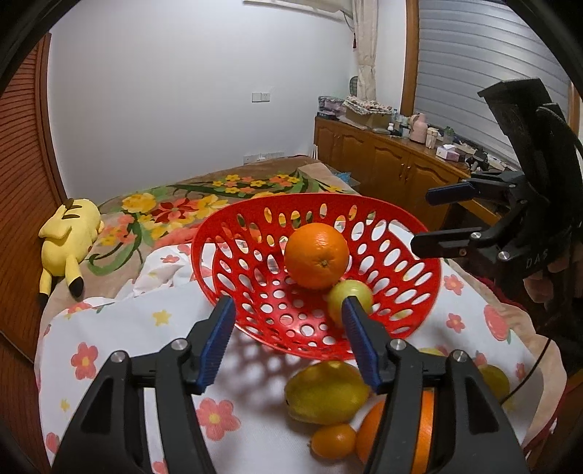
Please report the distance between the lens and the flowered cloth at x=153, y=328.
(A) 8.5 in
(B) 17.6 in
A
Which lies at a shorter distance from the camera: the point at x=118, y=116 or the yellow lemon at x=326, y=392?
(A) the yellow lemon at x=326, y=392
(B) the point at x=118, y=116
A
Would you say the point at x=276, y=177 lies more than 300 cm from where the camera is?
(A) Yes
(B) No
B
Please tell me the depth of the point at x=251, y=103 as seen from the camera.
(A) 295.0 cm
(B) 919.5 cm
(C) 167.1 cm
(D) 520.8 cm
C
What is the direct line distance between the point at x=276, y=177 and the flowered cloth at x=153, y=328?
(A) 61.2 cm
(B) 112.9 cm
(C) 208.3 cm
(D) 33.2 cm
B
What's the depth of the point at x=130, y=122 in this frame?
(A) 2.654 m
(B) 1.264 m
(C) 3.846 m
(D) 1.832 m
B
